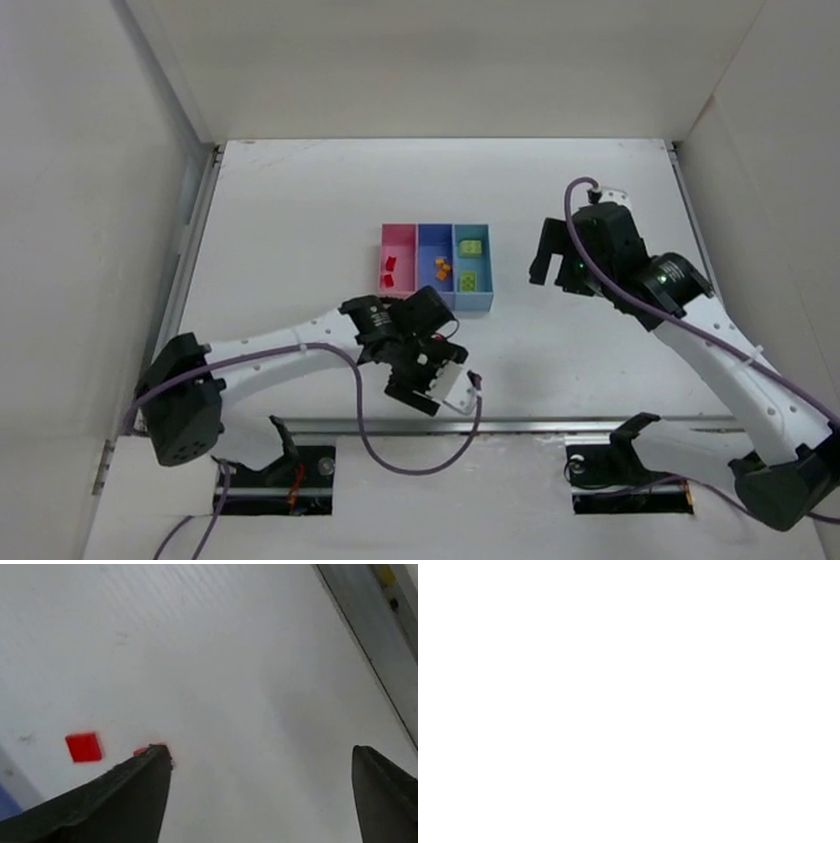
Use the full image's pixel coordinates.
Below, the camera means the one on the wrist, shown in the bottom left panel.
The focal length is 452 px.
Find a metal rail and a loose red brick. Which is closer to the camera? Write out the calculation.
Metal rail: at (387, 620), depth: about 20.3 cm
Loose red brick: at (83, 749), depth: about 24.2 cm
Comparison: 20.3 < 24.2
Closer to the camera: metal rail
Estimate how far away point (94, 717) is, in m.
0.236
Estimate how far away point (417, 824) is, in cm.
8.2
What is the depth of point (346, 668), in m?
0.211
